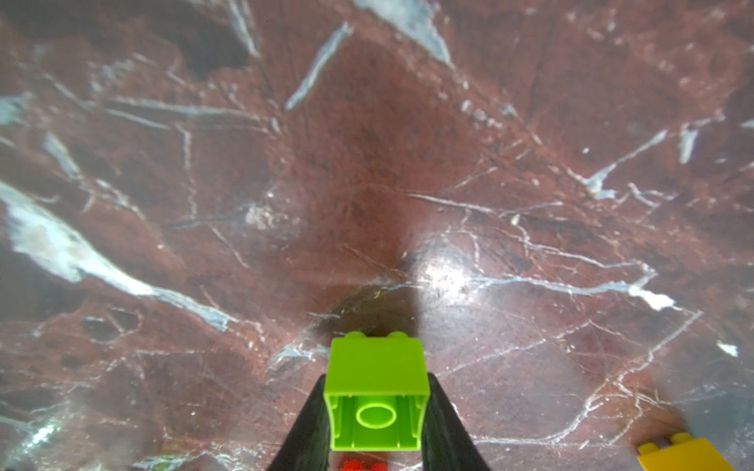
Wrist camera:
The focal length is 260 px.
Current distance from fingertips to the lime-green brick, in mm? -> 19 mm
